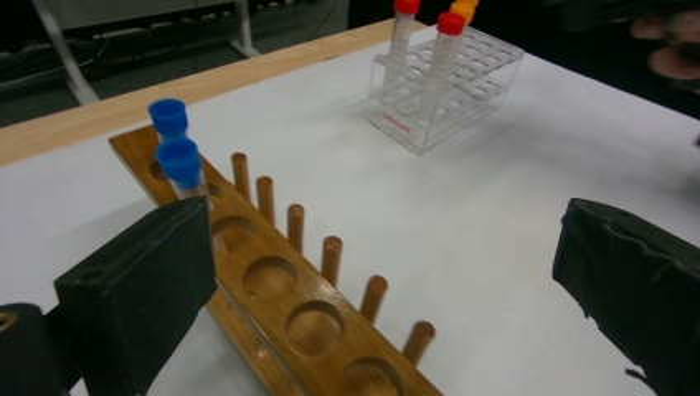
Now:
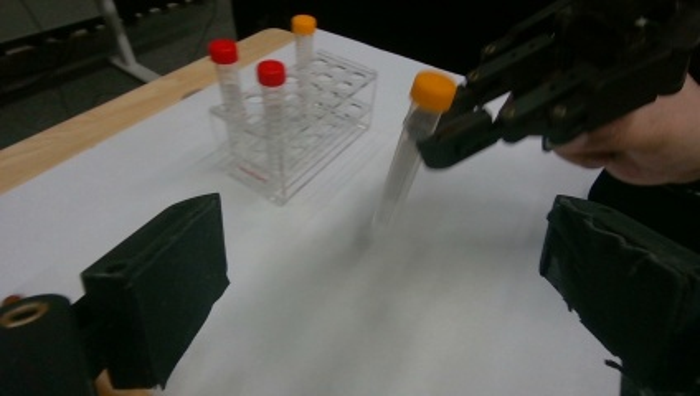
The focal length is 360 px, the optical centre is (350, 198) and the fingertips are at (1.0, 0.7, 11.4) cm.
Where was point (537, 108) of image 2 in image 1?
out of view
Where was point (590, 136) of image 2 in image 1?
out of view
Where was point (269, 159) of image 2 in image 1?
[420, 109]
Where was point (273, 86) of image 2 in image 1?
[451, 34]
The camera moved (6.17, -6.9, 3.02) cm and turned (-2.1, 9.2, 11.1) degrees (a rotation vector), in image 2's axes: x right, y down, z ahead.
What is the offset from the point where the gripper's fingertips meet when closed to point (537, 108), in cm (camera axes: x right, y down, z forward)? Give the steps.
Match in image 1: out of view, so can't triangulate
Depth ≈ 16.8 cm
Right of the camera = (x - centre x) × depth / focal length = (537 - 350) × 16.8 / 360 = 8.7 cm
Down from the camera = (y - centre y) × depth / focal length = (108 - 198) × 16.8 / 360 = -4.2 cm
From the fingertips = (right, down, depth) - fingertips = (8.7, -4.2, 16.8) - (1.0, 0.7, 11.4) = (7.7, -4.9, 5.4) cm
Between the fingers? no
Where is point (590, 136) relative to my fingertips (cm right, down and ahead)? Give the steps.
Match in image 1: out of view, so can't triangulate
Depth ≈ 19.0 cm
Right of the camera = (x - centre x) × depth / focal length = (590 - 350) × 19.0 / 360 = 12.7 cm
Down from the camera = (y - centre y) × depth / focal length = (136 - 198) × 19.0 / 360 = -3.3 cm
From the fingertips = (right, down, depth) - fingertips = (12.7, -3.3, 19.0) - (1.0, 0.7, 11.4) = (11.7, -4.0, 7.6) cm
Between the fingers? no
